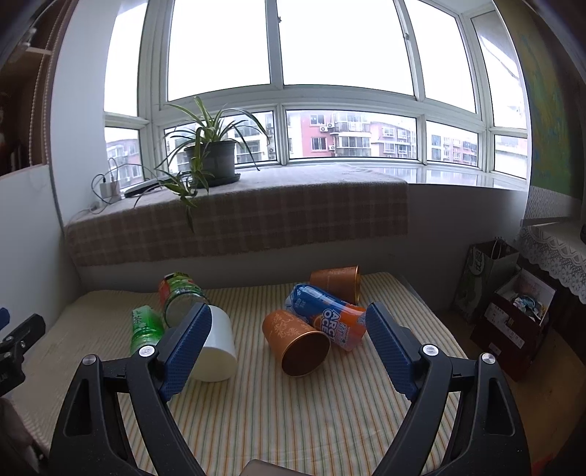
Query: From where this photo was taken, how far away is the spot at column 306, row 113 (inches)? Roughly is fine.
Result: The camera is 42 inches from the spot at column 306, row 113.
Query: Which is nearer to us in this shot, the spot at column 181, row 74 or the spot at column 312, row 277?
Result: The spot at column 312, row 277 is in front.
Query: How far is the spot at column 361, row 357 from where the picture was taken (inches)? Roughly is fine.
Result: The spot at column 361, row 357 sits about 11 inches away.
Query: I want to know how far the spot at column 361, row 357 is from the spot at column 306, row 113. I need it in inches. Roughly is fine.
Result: They're about 46 inches apart.
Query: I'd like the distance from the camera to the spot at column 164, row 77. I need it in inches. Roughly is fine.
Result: About 33 inches from the camera.
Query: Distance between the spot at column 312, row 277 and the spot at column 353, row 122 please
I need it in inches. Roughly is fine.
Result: 43 inches or so.
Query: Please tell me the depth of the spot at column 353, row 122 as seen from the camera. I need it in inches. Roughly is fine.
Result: I'd say 44 inches.
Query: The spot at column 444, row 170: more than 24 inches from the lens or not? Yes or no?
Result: yes
